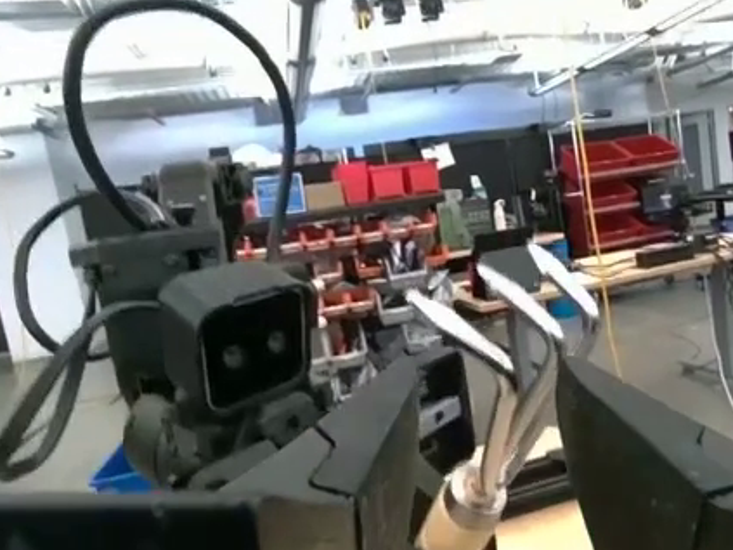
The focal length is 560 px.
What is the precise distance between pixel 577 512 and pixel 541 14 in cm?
492.5

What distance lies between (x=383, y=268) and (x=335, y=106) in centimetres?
343.3

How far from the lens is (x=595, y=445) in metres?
0.08

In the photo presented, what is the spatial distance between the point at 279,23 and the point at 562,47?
2538 mm

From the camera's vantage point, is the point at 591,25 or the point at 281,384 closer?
the point at 281,384

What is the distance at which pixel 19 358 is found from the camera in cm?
564.3

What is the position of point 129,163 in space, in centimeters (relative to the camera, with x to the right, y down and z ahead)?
(-216.4, -102.2, 544.0)

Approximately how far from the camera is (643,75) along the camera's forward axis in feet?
16.64

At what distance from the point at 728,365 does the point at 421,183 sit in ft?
6.21

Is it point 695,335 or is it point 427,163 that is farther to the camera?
point 695,335

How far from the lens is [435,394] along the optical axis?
0.26 meters

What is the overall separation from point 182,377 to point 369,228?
1994 mm

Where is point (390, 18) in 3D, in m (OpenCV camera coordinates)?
(0.195, -1.953, 4.275)

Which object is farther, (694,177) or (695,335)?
(694,177)

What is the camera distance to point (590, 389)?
0.08m

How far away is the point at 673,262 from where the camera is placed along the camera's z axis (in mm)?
2286

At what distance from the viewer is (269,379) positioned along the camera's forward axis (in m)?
0.23

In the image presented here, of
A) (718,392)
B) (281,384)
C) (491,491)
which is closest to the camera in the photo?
(491,491)

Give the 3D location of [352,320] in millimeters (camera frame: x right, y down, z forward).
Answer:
(-47, 176, 2207)

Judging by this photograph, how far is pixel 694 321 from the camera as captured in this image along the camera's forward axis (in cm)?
393.1

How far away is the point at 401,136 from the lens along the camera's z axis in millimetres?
5207

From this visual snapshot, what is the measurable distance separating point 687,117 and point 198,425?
234.28 inches

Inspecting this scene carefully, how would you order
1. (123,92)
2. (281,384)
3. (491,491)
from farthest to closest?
(123,92)
(281,384)
(491,491)
